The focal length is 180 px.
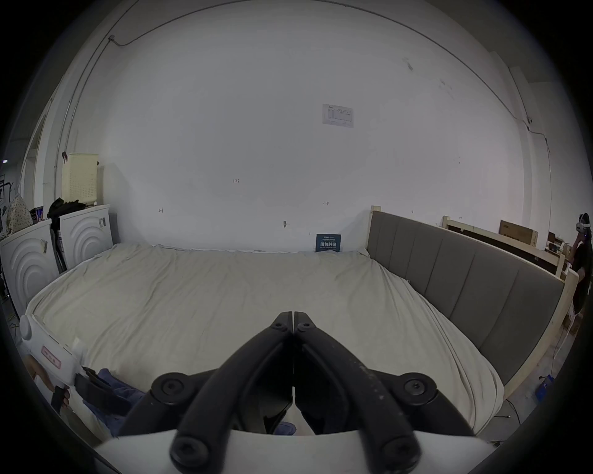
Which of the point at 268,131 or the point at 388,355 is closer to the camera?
the point at 388,355

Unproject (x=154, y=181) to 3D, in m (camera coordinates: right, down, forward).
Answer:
(-1.105, -0.432, 1.024)

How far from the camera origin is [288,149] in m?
1.060

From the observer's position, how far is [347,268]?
2.889ft

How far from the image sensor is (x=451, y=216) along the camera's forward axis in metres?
1.247

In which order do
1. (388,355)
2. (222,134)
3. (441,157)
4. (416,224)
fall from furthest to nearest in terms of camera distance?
(441,157)
(222,134)
(416,224)
(388,355)

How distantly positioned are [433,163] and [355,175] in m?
0.803

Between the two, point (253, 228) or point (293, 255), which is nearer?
point (293, 255)

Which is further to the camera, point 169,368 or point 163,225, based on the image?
point 163,225

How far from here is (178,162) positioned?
101.3 centimetres

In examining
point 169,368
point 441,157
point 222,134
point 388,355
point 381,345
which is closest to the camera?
point 169,368

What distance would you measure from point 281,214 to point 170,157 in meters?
0.962

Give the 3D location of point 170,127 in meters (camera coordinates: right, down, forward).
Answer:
(-0.952, -0.833, 0.927)

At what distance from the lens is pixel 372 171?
44.40 inches

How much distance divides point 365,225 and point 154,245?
159.9 cm

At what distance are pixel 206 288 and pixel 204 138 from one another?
1.007 metres

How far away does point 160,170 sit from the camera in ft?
3.310

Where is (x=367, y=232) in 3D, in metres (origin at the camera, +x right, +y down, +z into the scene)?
(0.497, -0.033, 1.165)

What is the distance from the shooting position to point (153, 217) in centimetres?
109.2

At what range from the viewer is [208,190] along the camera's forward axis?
1087 millimetres

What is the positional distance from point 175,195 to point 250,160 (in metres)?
0.616

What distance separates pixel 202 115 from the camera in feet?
3.068

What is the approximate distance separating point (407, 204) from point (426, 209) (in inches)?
9.12
